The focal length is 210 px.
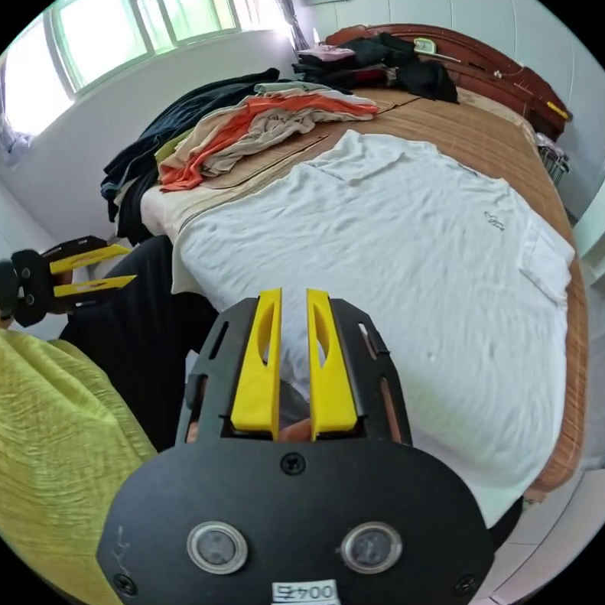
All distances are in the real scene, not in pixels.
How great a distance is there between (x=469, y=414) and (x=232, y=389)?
214mm

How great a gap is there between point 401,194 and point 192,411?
0.446 meters

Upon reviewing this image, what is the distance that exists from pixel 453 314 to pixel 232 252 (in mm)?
299

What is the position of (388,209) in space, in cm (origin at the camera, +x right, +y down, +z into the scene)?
(15.2, -16.2, 33.5)

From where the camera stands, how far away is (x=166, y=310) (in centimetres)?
31.3

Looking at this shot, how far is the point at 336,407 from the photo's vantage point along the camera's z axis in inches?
2.51

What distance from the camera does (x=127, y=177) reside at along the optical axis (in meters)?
0.478

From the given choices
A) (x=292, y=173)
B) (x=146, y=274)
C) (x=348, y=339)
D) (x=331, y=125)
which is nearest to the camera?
(x=348, y=339)

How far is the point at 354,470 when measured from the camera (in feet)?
0.141

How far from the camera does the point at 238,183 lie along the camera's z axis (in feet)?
1.390

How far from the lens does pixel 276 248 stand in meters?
0.287

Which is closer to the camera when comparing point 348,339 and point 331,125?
point 348,339

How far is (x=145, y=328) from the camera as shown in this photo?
0.271 metres

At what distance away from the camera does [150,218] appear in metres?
0.427

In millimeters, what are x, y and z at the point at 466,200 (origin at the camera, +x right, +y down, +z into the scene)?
(347, -215, 340)

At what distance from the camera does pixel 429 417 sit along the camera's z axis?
6.62 inches

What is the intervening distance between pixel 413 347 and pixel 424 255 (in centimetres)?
15.6

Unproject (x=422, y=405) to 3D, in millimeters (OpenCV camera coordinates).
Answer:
(116, 100, 173)

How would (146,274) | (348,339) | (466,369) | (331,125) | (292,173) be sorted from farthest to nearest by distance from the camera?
1. (331,125)
2. (292,173)
3. (146,274)
4. (466,369)
5. (348,339)

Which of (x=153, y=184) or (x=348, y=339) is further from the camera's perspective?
(x=153, y=184)

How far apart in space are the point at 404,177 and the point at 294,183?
0.243 m

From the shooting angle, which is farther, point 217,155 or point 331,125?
point 331,125

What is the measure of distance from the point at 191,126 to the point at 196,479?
830 mm
